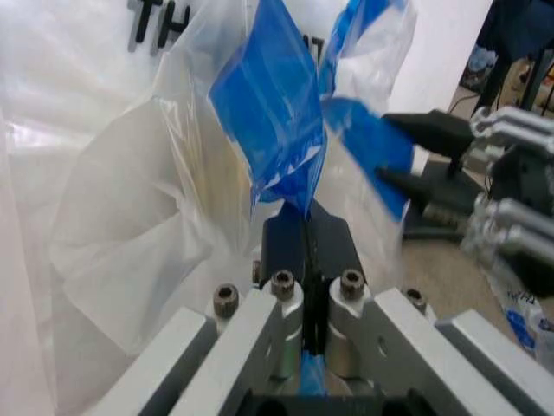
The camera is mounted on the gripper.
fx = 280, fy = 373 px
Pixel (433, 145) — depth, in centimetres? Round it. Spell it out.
twenty-two centimetres
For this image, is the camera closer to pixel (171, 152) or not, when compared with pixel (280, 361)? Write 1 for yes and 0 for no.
0
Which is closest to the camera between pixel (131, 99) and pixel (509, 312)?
pixel (131, 99)
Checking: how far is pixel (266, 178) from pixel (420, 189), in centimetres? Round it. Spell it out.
fourteen centimetres
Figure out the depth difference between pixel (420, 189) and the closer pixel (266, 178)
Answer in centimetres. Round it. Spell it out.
eight centimetres
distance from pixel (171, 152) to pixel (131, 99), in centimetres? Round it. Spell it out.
five centimetres
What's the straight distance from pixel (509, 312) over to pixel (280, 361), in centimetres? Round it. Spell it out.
one hundred eleven centimetres
